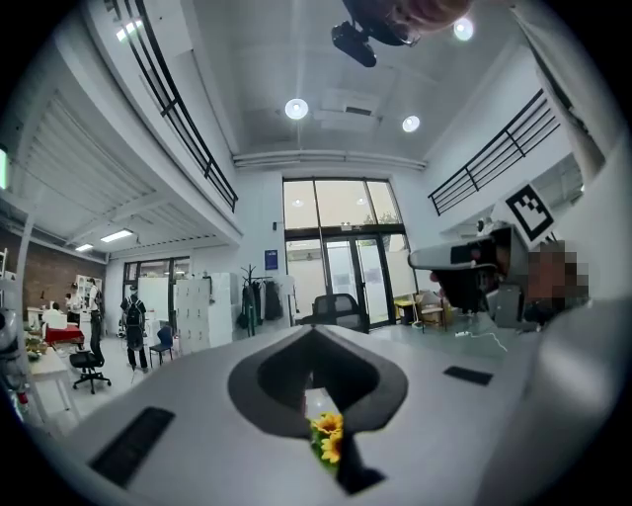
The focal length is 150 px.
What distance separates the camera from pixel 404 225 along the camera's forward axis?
396.4 cm

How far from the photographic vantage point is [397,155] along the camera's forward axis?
4.090m

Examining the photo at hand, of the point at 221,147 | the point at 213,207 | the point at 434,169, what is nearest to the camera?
the point at 213,207

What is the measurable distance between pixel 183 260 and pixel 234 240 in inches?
72.31

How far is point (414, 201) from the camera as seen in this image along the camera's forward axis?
4.017 meters

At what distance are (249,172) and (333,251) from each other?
323.1 centimetres

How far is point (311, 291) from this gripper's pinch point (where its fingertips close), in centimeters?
335.7

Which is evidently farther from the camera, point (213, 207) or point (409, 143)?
point (409, 143)

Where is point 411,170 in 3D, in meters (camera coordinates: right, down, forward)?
(3.411, -2.871, 4.331)

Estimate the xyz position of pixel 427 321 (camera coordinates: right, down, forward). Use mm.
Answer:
(2585, 1616, 2756)

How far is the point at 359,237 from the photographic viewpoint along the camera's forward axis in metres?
3.846

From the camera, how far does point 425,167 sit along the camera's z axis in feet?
13.330

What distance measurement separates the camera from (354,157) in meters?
3.810

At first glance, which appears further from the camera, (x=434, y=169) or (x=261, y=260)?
(x=434, y=169)

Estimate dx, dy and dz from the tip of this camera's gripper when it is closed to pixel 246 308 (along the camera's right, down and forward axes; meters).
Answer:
(-1.335, 1.061, 2.527)

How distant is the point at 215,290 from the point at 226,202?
6.342ft

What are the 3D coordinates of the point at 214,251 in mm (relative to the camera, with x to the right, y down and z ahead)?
(-2333, -1, 3095)

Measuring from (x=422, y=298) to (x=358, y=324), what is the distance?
280.4cm

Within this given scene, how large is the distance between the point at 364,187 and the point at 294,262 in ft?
10.382

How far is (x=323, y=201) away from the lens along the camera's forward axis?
4.014 meters

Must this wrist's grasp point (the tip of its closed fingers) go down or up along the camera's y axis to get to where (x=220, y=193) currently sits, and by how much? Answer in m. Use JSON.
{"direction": "up", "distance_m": 1.278}

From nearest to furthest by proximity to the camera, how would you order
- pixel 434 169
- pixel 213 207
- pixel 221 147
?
pixel 213 207 < pixel 221 147 < pixel 434 169

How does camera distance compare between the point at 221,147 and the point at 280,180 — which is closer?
the point at 221,147

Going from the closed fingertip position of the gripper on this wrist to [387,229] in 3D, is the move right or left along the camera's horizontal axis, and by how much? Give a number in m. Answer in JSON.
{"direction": "right", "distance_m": 2.031}

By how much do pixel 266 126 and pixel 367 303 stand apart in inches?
216.01

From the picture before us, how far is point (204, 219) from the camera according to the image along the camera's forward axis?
194.0 cm

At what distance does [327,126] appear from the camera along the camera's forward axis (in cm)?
314.4
